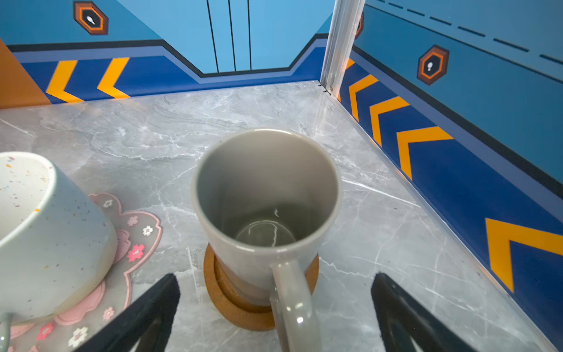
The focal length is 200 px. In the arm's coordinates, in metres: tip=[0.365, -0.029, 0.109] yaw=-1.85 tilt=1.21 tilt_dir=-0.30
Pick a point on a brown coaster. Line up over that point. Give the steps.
Brown coaster: at (225, 298)
Where the gripper would land: (272, 283)
Gap right in the image ≈ -0.036 m
Gap up in the image ≈ 0.012 m (measured in the arm's xy plane; from this camera angle, the point appears below the landing spot)
Image right, in the arm's axes = (cos(yaw), sin(yaw)) = (cos(-1.85), sin(-1.85)) = (-0.276, -0.961)
Image up, in the arm's axes = (-sin(yaw), cos(yaw)) = (0.961, -0.276)
Move = gap right × image right + gap up × image up = -0.036 × (-0.276, -0.961) + 0.012 × (0.961, -0.276) = (0.021, 0.031) m
Target = tip + move = (0.365, -0.029) + (0.021, 0.031) = (0.386, 0.002) m
Length of the move = √(0.021² + 0.031²) = 0.037 m
Already lined up (within 0.02 m)? 0.037 ≥ 0.02, so no
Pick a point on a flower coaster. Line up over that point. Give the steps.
Flower coaster: at (137, 232)
Where the gripper would land: (272, 283)
Gap right in the image ≈ -0.138 m
Gap up in the image ≈ 0.072 m
Image right, in the arm's axes = (cos(yaw), sin(yaw)) = (cos(-1.85), sin(-1.85)) = (-0.276, -0.961)
Image up, in the arm's axes = (-sin(yaw), cos(yaw)) = (0.961, -0.276)
Move = gap right × image right + gap up × image up = -0.138 × (-0.276, -0.961) + 0.072 × (0.961, -0.276) = (0.107, 0.113) m
Target = tip + move = (0.365, -0.029) + (0.107, 0.113) = (0.472, 0.084) m
Length of the move = √(0.107² + 0.113²) = 0.156 m
Already lined up (within 0.02 m)? 0.156 ≥ 0.02, so no
